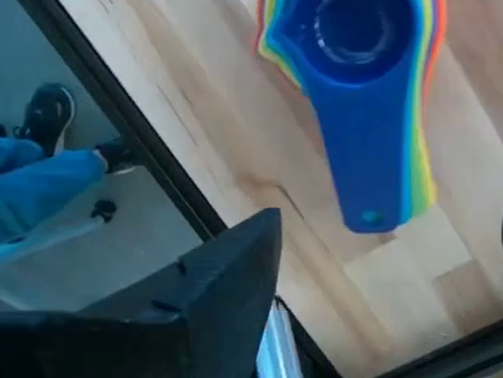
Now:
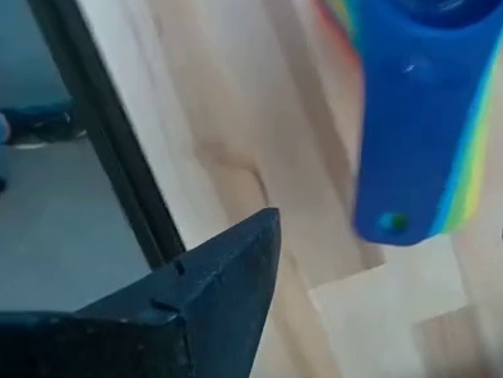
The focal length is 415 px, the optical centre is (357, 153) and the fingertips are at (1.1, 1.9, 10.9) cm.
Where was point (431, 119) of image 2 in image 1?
[375, 144]
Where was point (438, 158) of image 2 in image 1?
[390, 168]
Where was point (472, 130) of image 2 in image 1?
[411, 143]
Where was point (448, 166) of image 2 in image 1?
[399, 173]
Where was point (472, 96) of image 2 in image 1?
[402, 121]
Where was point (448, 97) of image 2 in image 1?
[384, 126]
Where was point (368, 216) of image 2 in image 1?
[353, 216]
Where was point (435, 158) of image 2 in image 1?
[388, 169]
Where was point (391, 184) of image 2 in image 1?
[363, 191]
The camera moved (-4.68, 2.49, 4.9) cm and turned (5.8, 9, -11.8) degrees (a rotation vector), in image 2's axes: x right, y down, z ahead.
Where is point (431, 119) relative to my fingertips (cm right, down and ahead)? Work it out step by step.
Same point in image 1: (375, 144)
Lens distortion: small
Corrected for the turn = (375, 144) rotated by (-5.8, -9, 11.8) degrees = (307, 183)
Disparity in x = 307 - 431 = -124 px
Pixels from centre = 307 - 357 = -50 px
Depth = (focal length * move right - pixels from centre * move ahead) / disparity = (415 * (-4.68) - (-50) * 4.9) / (-124) = (-1942.2 - (-245)) / (-124) = -1697.2 / (-124) = 13.7 cm
Right of the camera = (x - centre x) * depth / focal length = (431 - 357) * 13.7 / 415 = 2.4 cm
Down from the camera = (y - centre y) * depth / focal length = (119 - 153) * 13.7 / 415 = -1.1 cm
Offset = (right, down, depth) - fingertips = (2.4, -1.1, 13.7) - (1.1, 1.9, 10.9) = (1.3, -3.0, 2.8) cm
Would closing now pinch that exact spot? no
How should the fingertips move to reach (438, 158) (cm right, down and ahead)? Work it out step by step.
Same point in image 1: (390, 168)
Lens distortion: small
Corrected for the turn = (390, 168) rotated by (-5.8, -9, 11.8) degrees = (317, 210)
Disparity in x = 317 - 438 = -121 px
Pixels from centre = 317 - 357 = -40 px
Depth = (focal length * move right - pixels from centre * move ahead) / disparity = (415 * (-4.68) - (-40) * 4.9) / (-121) = (-1942.2 - (-196)) / (-121) = -1746.2 / (-121) = 14.4 cm
Right of the camera = (x - centre x) * depth / focal length = (438 - 357) * 14.4 / 415 = 2.8 cm
Down from the camera = (y - centre y) * depth / focal length = (158 - 153) * 14.4 / 415 = 0.2 cm
Offset = (right, down, depth) - fingertips = (2.8, 0.2, 14.4) - (1.1, 1.9, 10.9) = (1.7, -1.7, 3.5) cm
Would closing now pinch that exact spot? no
